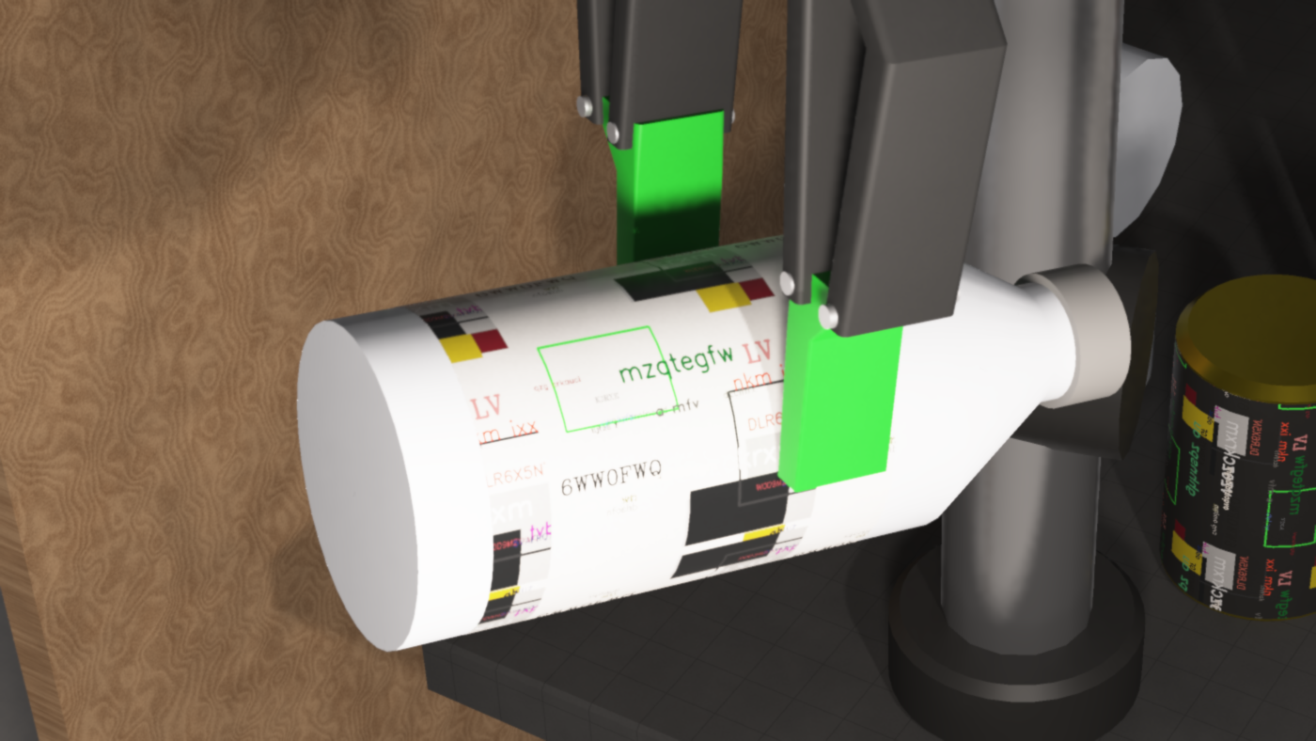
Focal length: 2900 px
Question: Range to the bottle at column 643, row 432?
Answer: 559 mm

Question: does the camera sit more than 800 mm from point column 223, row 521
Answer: yes

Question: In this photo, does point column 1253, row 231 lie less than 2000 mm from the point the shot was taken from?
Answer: yes

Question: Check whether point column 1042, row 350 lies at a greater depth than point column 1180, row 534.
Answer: no

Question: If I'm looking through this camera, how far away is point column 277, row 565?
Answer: 1358 mm

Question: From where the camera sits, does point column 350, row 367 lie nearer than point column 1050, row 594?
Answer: yes

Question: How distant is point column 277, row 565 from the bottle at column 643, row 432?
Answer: 822 mm

